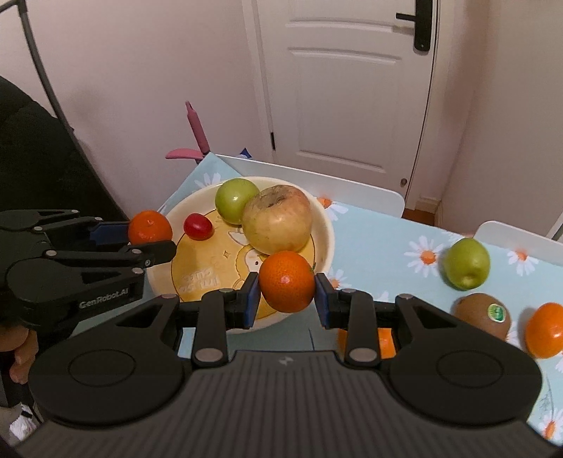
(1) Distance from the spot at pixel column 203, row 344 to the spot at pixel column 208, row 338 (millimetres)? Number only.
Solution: 3
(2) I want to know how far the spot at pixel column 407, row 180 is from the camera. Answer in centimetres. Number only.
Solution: 122.3
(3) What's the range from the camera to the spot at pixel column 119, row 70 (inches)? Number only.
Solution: 21.7
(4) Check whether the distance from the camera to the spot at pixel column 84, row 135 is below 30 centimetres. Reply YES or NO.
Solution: NO.
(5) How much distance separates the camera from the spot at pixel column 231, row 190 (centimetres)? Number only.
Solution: 28.8
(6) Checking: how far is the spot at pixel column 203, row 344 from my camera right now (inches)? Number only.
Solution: 2.4
